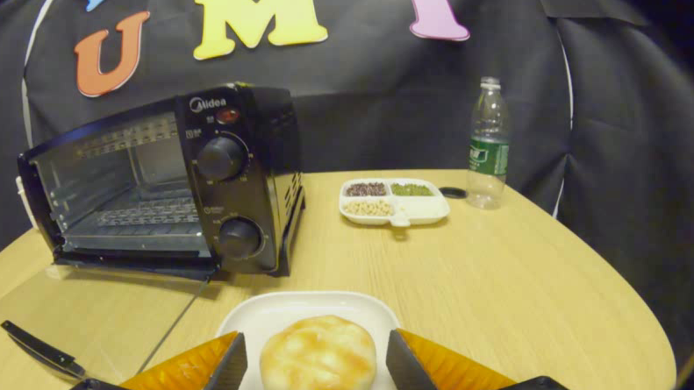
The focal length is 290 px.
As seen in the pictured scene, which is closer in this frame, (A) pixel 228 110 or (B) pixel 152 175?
(A) pixel 228 110

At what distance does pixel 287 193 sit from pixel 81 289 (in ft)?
0.98

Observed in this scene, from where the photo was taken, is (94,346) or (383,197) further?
(383,197)

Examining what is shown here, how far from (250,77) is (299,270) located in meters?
0.57

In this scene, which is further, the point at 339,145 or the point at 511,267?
the point at 339,145

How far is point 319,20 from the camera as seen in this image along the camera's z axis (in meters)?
0.57

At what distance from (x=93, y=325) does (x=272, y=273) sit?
0.21m

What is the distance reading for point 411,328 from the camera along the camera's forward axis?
188 millimetres

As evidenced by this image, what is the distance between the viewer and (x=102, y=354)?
127 millimetres

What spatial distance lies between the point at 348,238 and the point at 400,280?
3.85 inches

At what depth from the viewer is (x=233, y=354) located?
0.353 feet

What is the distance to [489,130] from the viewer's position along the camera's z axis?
356 mm

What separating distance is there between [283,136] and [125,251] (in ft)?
0.79

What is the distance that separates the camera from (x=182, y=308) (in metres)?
0.20

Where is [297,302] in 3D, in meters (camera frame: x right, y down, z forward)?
(-0.039, 0.099, 0.210)

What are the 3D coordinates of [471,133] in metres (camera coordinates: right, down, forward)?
(0.190, -0.110, 0.385)

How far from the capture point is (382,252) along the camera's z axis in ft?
0.97

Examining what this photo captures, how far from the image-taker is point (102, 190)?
0.31m

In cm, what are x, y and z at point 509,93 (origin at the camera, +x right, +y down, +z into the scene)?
(47.1, -34.4, 64.8)

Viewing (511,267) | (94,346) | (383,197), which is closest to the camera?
(94,346)

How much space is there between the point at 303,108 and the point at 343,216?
38.5cm

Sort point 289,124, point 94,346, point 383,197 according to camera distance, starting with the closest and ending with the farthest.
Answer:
point 94,346 → point 289,124 → point 383,197

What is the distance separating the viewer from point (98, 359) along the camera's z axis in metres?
0.12
